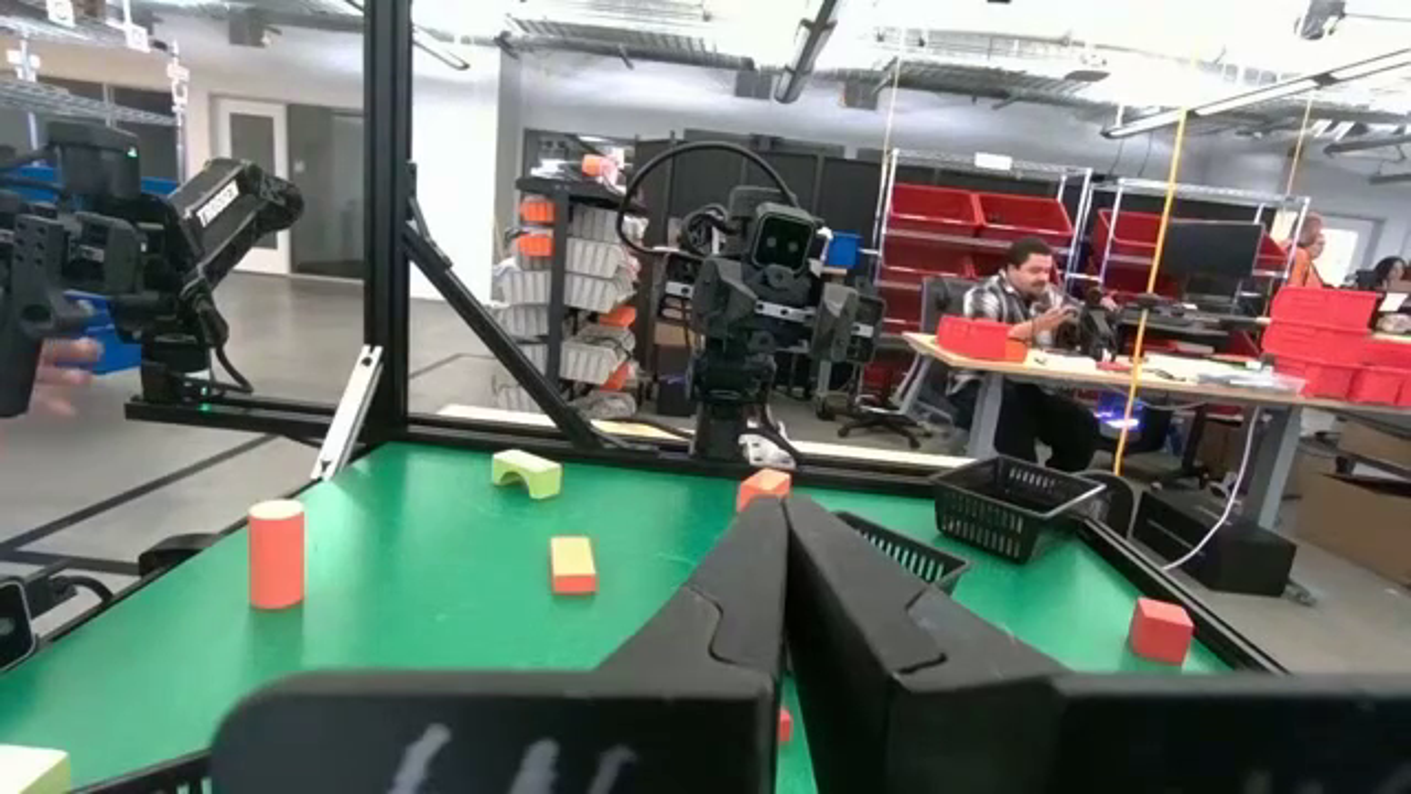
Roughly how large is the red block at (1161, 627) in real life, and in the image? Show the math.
True span ≈ 3.8 cm
Endpoints: (1154, 657), (1168, 604)
Apparent span = √((1168 - 1154)² + (657 - 604)²) = 55 px
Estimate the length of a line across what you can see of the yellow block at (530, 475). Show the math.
True span ≈ 7.0 cm
Endpoints: (491, 462), (560, 485)
Apparent span = √((560 - 491)² + (485 - 462)²) = 73 px
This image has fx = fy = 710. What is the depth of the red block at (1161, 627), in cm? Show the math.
Distance = focal length · true span / apparent span = 710 · 3.8 / 55 = 49.1 cm
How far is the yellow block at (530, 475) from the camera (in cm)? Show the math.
Distance = focal length · true span / apparent span = 710 · 7.0 / 73 = 68.1 cm
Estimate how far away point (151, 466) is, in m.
2.652
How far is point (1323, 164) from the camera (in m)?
4.632
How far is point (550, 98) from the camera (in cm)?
488.6
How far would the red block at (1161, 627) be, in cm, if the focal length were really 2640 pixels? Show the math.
Distance = focal length · true span / apparent span = 2640 · 3.8 / 55 = 182.4 cm
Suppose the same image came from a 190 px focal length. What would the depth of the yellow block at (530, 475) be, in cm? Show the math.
Distance = focal length · true span / apparent span = 190 · 7.0 / 73 = 18.2 cm
